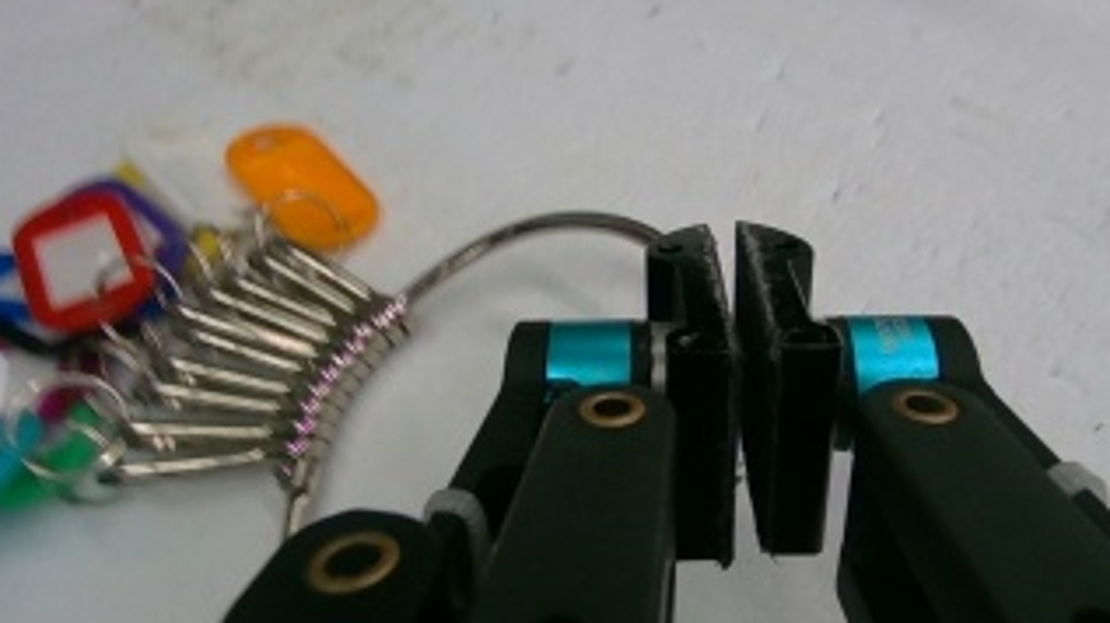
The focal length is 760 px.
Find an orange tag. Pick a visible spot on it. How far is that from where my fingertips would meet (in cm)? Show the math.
Where the fingertips would meet: pixel (721, 376), depth ≈ 11.2 cm
Orange tag: pixel (292, 176), depth ≈ 17.5 cm
Forward = object depth − fingertip depth = 17.5 − 11.2 = 6.3 cm
Right of the fingertips ≈ -9.4 cm
Down from the fingertips ≈ -4.2 cm
Straight-line distance = √(forward² + right² + down²) = √(6.3² + (-9.4)² + (-4.2)²) = 12.1 cm
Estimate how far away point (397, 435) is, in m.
0.144
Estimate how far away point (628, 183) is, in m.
0.175
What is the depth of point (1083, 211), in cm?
16.4
